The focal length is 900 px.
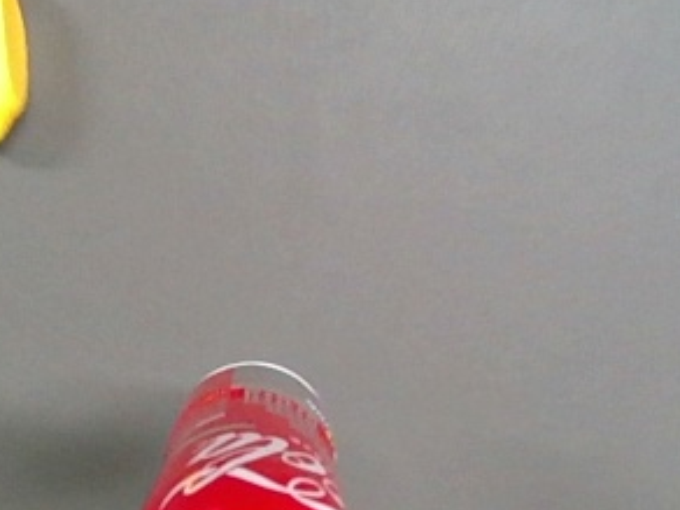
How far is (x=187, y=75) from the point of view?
0.440m

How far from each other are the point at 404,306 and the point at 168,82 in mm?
161

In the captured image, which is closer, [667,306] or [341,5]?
[341,5]

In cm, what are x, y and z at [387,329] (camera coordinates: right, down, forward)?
(2.4, 3.9, 46.5)

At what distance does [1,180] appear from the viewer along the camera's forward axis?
1.429ft

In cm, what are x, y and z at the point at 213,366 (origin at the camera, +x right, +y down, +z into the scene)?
(-6.6, 5.8, 45.7)

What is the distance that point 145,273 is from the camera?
44.8cm

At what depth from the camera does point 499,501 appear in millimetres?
483

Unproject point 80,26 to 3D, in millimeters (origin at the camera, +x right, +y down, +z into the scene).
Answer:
(-124, -107, 432)

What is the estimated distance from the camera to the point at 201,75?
0.441 m

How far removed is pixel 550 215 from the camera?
0.468 metres

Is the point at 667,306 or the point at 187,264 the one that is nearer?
the point at 187,264

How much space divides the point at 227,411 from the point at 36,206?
0.266 m

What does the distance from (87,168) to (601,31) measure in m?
0.259

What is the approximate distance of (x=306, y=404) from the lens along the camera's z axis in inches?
9.05

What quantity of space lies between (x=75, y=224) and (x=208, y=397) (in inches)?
9.33

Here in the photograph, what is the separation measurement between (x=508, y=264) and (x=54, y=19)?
0.827 feet

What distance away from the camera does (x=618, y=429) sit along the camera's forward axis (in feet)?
1.592

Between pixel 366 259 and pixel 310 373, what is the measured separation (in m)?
0.065

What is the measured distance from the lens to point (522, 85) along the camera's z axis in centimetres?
45.8

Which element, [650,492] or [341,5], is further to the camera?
[650,492]
